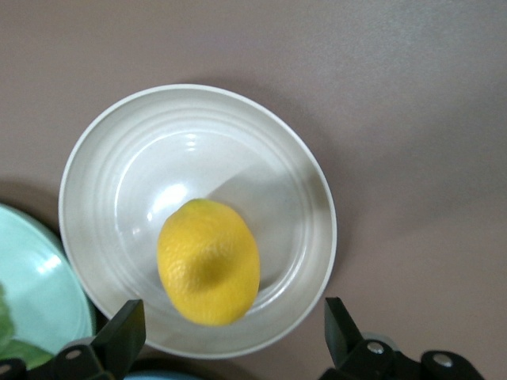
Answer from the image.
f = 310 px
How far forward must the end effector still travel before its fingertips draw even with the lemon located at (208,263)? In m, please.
0.008 m

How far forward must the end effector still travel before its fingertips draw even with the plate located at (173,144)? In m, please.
0.062 m

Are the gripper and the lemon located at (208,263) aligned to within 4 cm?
yes

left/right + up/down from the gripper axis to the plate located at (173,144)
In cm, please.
left 4.7 cm; up 8.6 cm

